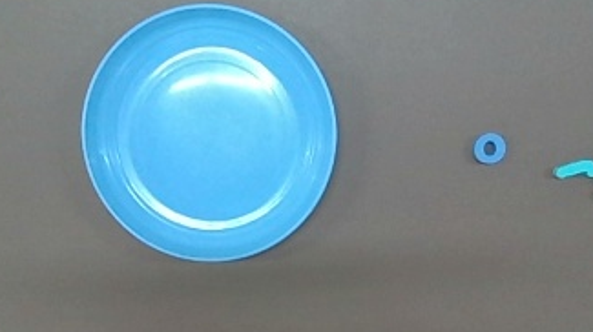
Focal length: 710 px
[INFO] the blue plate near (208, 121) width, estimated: 19.6 centimetres
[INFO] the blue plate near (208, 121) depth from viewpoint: 56.4 centimetres
